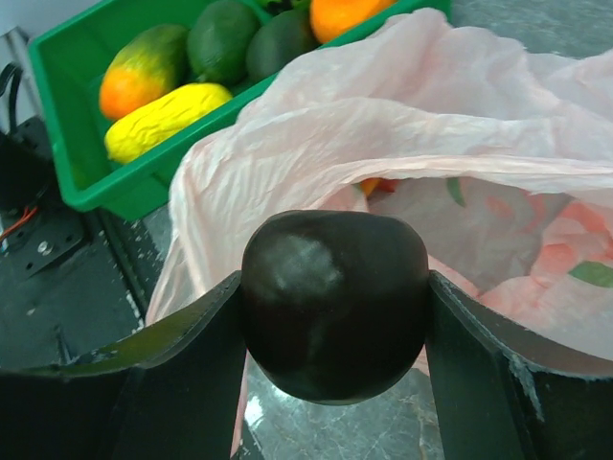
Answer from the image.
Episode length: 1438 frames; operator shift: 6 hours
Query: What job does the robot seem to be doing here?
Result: It seems to be moving produce between a plastic bag and a bin.
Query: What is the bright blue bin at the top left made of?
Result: The bin at the top left is green, not blue, and it looks like plastic.
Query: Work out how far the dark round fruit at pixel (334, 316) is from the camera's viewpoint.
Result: 110 millimetres
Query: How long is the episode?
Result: The episode is 1438 frames long.
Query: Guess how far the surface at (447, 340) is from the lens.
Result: 108 millimetres
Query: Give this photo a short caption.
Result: Gripper holding dark produce by a pink bag
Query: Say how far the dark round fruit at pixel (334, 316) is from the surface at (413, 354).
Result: 31 millimetres
